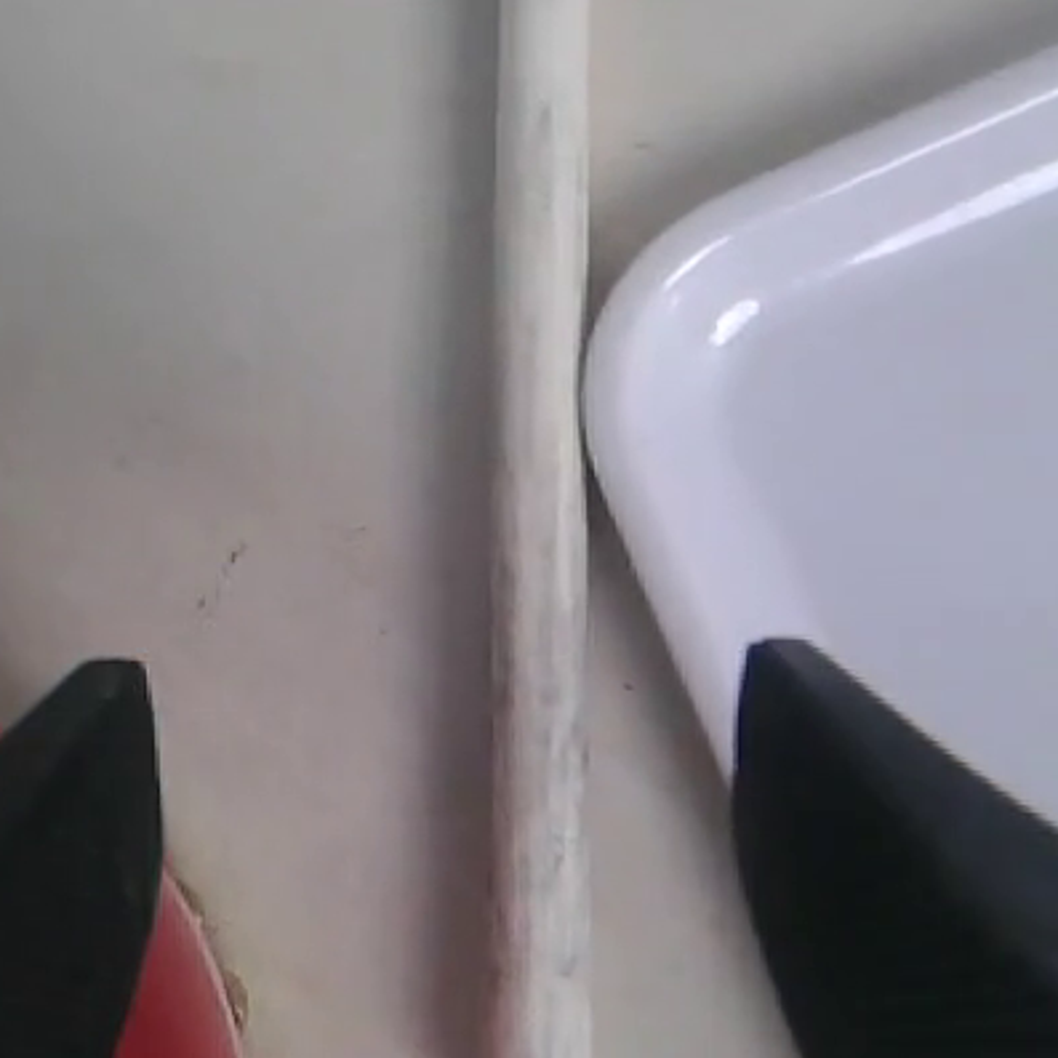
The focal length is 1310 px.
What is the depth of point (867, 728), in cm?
9.7
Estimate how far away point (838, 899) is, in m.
0.095
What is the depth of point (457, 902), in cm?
18.4
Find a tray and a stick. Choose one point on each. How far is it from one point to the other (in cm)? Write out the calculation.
Tray: pixel (963, 465), depth ≈ 17.9 cm
Stick: pixel (539, 465), depth ≈ 18.4 cm
Difference across the image ≈ 5.7 cm
Depth difference = 18.4 − 17.9 = 0.5 cm
Distance = √(difference across the image² + depth difference²) = √(5.7² + 0.5²) = 5.7 cm
